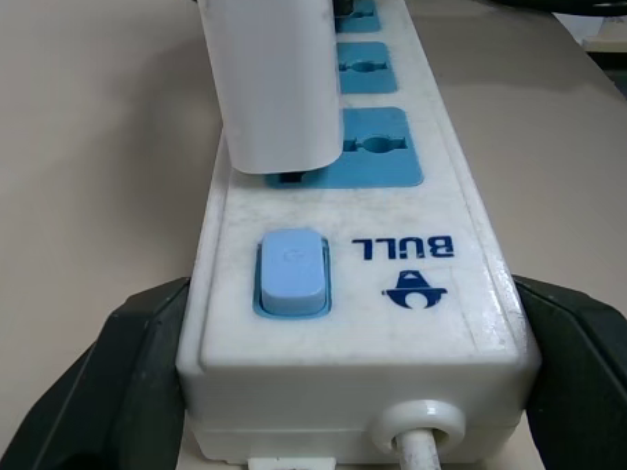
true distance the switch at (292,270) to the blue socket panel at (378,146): 49 millimetres
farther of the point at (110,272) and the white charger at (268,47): the point at (110,272)
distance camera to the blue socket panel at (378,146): 127 millimetres
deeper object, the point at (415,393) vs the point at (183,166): the point at (183,166)
